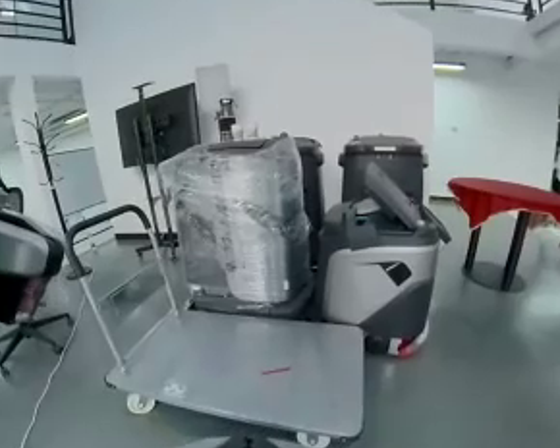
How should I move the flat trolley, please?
Push it by its upright handle.
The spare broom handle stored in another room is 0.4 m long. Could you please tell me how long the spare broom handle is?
0.4 m
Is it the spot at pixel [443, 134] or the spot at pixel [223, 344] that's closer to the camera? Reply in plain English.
Measured from the camera, the closer of the spot at pixel [443, 134] and the spot at pixel [223, 344] is the spot at pixel [223, 344].
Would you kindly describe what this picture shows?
An indoor space with a grey flat trolley in front of a plastic-wrapped item and a grey and black machine, with a red-covered table to the right and a screen by the white wall.
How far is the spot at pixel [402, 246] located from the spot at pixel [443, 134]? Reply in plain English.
Taking depth into account, the spot at pixel [402, 246] and the spot at pixel [443, 134] are 476 centimetres apart.
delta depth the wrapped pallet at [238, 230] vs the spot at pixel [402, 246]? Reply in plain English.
Measured from the camera, the wrapped pallet at [238, 230] sits behind the spot at pixel [402, 246] by 23 centimetres.
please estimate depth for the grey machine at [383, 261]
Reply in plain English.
Relative to the camera, the grey machine at [383, 261] sits at a depth of 127 centimetres.
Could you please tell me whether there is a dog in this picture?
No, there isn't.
